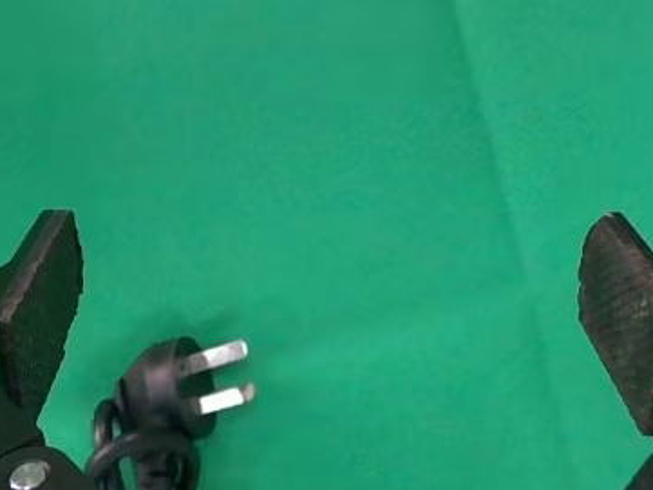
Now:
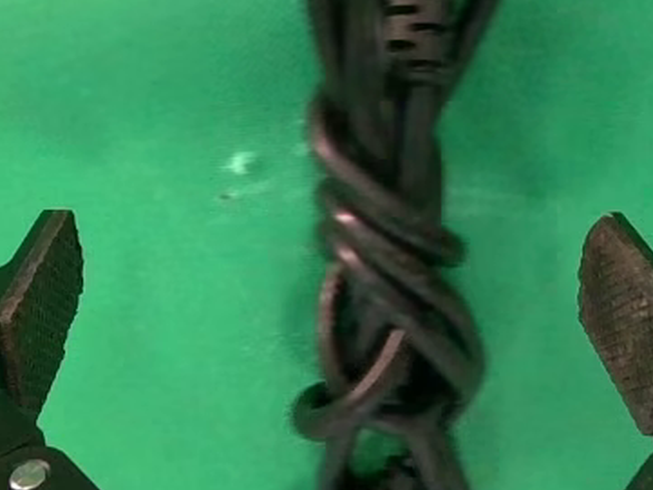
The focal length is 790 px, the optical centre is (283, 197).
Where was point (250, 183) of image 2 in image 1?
out of view
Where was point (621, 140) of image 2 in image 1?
out of view
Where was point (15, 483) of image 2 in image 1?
on the gripper
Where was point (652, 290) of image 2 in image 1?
on the gripper
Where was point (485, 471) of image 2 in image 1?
out of view
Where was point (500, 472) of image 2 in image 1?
out of view
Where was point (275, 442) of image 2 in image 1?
out of view
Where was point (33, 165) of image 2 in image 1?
out of view
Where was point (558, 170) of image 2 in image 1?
out of view
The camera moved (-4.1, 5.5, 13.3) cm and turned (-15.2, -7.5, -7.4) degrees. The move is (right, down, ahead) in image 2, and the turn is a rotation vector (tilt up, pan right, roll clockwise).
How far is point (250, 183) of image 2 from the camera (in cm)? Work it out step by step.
Match in image 1: out of view, so can't triangulate
Depth ≈ 19.6 cm
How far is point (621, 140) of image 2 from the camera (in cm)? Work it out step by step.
Match in image 1: out of view, so can't triangulate
Depth ≈ 18.3 cm
